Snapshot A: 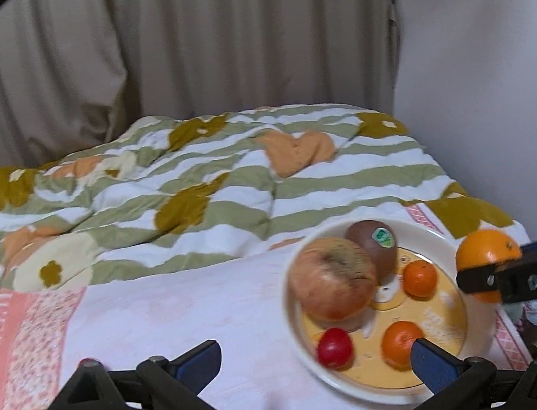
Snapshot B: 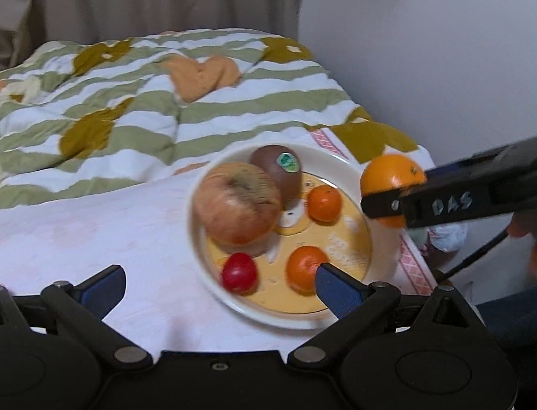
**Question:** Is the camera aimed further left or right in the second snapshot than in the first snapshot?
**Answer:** right

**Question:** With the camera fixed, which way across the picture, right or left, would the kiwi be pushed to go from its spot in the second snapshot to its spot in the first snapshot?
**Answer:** right

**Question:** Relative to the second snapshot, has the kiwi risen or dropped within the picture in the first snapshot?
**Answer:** dropped

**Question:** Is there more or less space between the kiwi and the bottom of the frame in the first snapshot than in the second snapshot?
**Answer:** less

